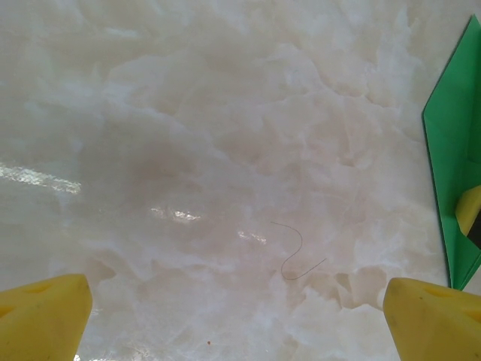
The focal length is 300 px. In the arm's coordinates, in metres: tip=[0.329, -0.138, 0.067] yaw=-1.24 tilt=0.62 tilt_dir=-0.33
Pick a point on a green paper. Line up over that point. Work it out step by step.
Green paper: pixel (452, 116)
Where the gripper would land: (192, 255)
Error right in the picture ≈ 0.185 m
Error up in the picture ≈ 0.084 m
Picture right, in the arm's axes = (cos(yaw), sin(yaw)) = (cos(-1.24), sin(-1.24)) = (0.325, -0.946)
Picture up, in the arm's axes = (-sin(yaw), cos(yaw)) = (0.946, 0.325)
Move = error right × picture right + error up × picture up = 0.185 × (0.325, -0.946) + 0.084 × (0.946, 0.325) = (0.140, -0.148) m
Target = tip + move = (0.329, -0.138) + (0.140, -0.148) = (0.469, -0.286) m
Distance to move = √(0.140² + (-0.148)²) = 0.204 m
Lined up before the move (within 0.02 m)? 0.204 ≥ 0.02, so no
